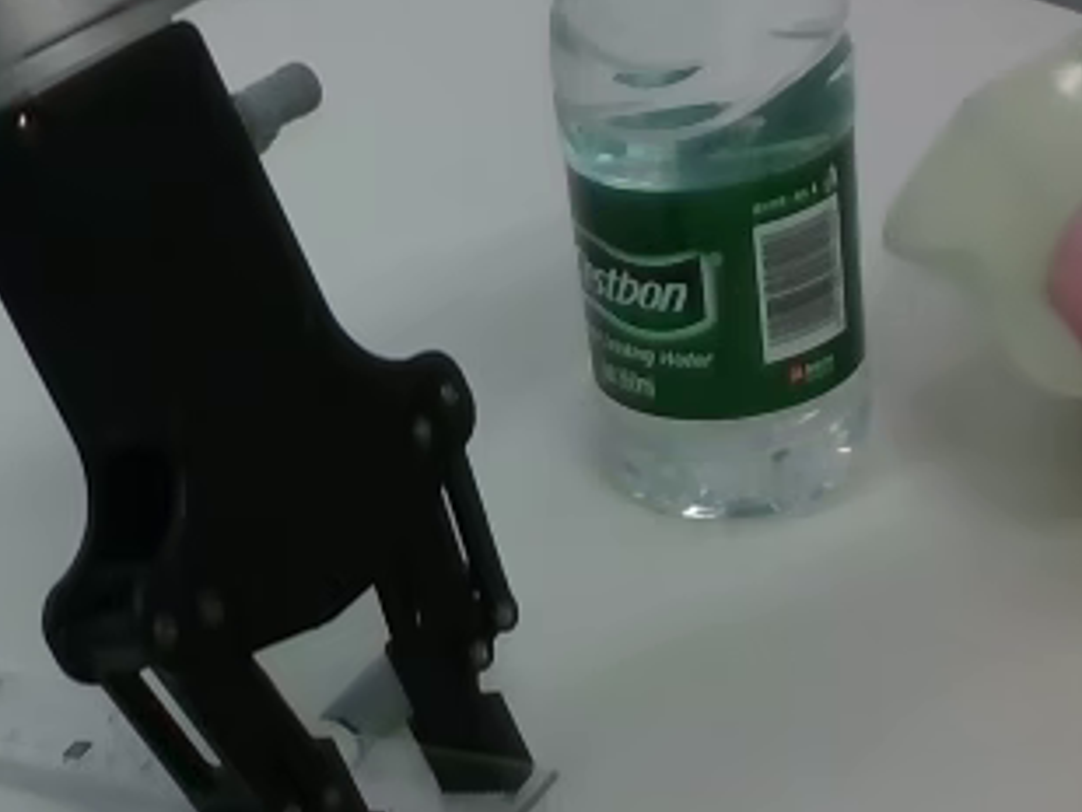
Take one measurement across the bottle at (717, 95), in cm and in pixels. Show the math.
Actual size ~ 5.8 cm
Edge pixels: (556, 104), (853, 88)
Size in pixels = sqrt((853 - 556)**2 + (104 - 88)**2) = 297 px
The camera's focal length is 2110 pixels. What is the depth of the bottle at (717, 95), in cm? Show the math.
Depth = focal length * actual size / size in pixels = 2110 * 5.8 / 297 = 41.2 cm
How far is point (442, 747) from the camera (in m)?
0.391
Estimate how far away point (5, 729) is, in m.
0.453
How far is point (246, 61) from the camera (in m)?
0.800
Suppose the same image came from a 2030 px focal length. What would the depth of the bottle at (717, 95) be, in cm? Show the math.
Depth = focal length * actual size / size in pixels = 2030 * 5.8 / 297 = 39.6 cm
